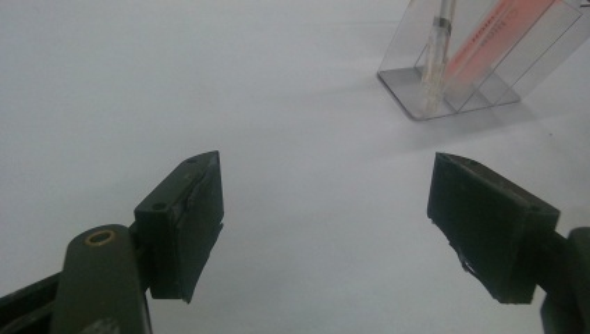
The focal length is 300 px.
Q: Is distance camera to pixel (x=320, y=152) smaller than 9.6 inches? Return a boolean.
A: true
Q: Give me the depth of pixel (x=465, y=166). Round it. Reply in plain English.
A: Pixel (x=465, y=166) has a depth from the camera of 3 inches.
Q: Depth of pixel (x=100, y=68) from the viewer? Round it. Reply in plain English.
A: From where the picture was taken, pixel (x=100, y=68) is about 8 inches away.
